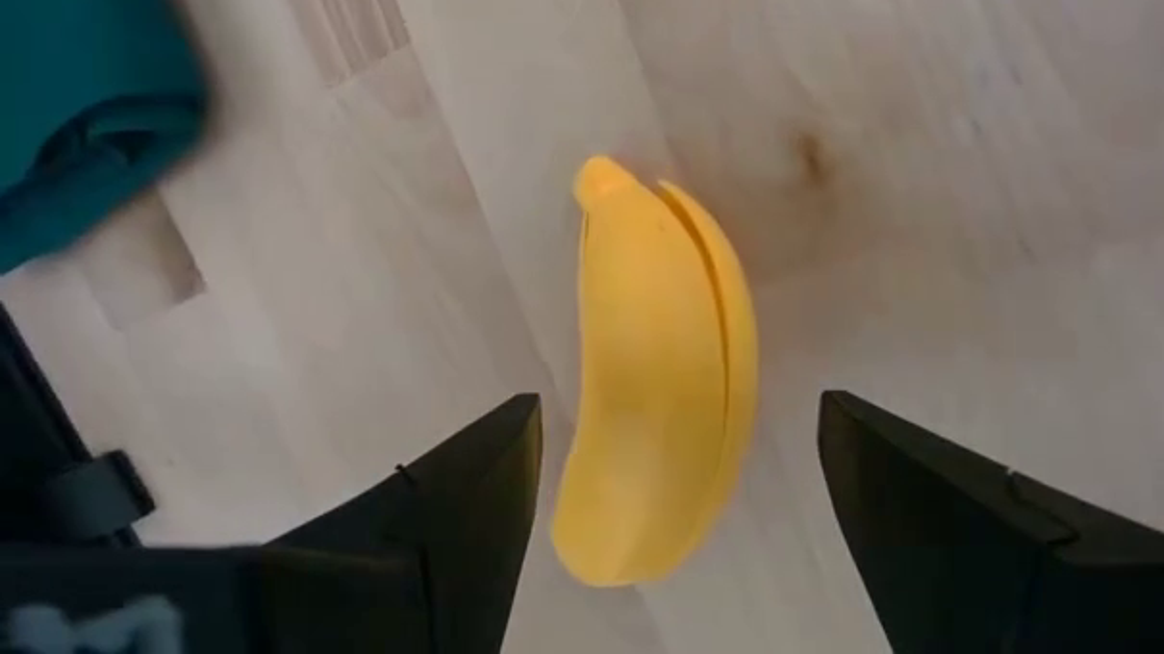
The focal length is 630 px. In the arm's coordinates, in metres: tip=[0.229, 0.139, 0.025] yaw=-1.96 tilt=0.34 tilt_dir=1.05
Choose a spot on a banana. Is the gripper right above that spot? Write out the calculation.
Banana: pixel (651, 395)
Spot straight below the gripper: (696, 387)
Gap right in the image ≈ -0.009 m
Gap up in the image ≈ -0.002 m
Image right, in the arm's axes = (cos(yaw), sin(yaw)) = (cos(-1.96), sin(-1.96)) = (-0.379, -0.925)
Image up, in the arm's axes = (-sin(yaw), cos(yaw)) = (0.925, -0.379)
Move = gap right × image right + gap up × image up = -0.009 × (-0.379, -0.925) + (-0.002) × (0.925, -0.379) = (0.002, 0.009) m
New position = tip + move = (0.229, 0.139) + (0.002, 0.009) = (0.231, 0.148) m
Distance to move = √(0.002² + 0.009²) = 0.009 m
Lined up (within 0.02 m)? 0.009 < 0.02, so yes
